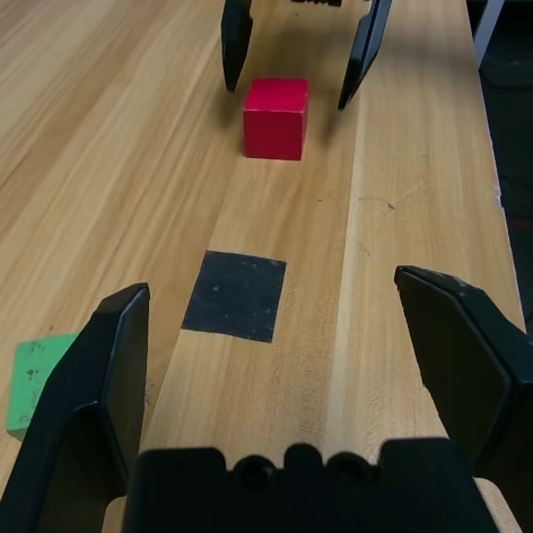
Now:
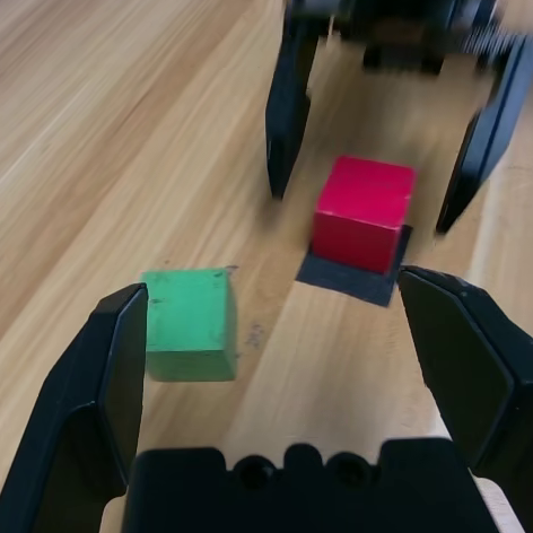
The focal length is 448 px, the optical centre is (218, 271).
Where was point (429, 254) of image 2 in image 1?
[303, 286]
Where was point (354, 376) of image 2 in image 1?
[244, 416]
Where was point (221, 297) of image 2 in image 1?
hidden
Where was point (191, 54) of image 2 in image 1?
[65, 117]
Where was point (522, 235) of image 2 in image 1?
[380, 258]
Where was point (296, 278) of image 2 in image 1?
[182, 326]
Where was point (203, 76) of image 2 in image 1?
[79, 137]
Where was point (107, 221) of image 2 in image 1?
out of view
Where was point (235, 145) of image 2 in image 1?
[114, 201]
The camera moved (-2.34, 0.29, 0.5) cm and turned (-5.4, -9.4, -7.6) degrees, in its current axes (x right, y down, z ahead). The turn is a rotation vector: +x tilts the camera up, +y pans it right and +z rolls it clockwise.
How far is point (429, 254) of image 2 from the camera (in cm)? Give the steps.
In image 1: (303, 286)
Lens distortion: small
Corrected for the turn = (303, 286) rotated by (5.4, 9.4, 7.6) degrees = (382, 260)
Parallax in x = 382 - 429 = -47 px
Pixels from centre = 382 - 218 = 164 px
Depth = (focal length · move right - pixels from centre · move ahead) / parallax = (448 · (-2.34) - 164 · 0.5) / (-47) = (-1048.32 - 82) / (-47) = -1130.32 / (-47) = 24.0 cm
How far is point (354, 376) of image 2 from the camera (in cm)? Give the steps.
In image 1: (244, 416)
Lens distortion: small
Corrected for the turn = (244, 416) rotated by (5.4, 9.4, 7.6) degrees = (301, 380)
Parallax in x = 301 - 354 = -53 px
Pixels from centre = 301 - 218 = 83 px
Depth = (focal length · move right - pixels from centre · move ahead) / parallax = (448 · (-2.34) - 83 · 0.5) / (-53) = (-1048.32 - 41.5) / (-53) = -1089.82 / (-53) = 20.6 cm
